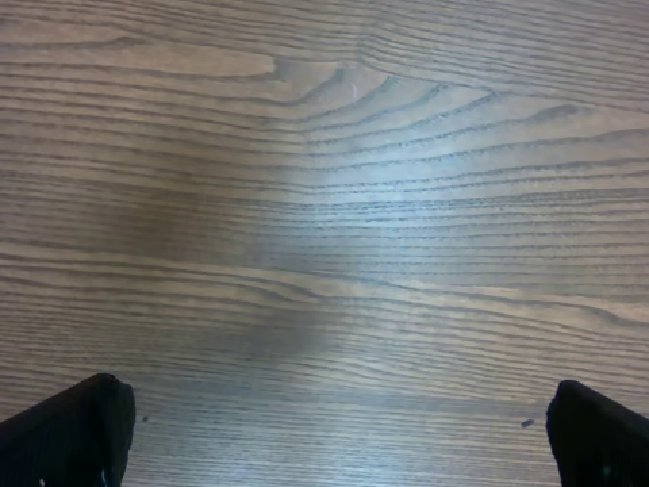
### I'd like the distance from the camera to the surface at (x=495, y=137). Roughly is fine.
Approximately 27 cm.

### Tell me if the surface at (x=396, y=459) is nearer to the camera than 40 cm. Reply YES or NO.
YES.

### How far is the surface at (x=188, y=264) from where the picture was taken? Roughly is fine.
Approximately 26 cm.

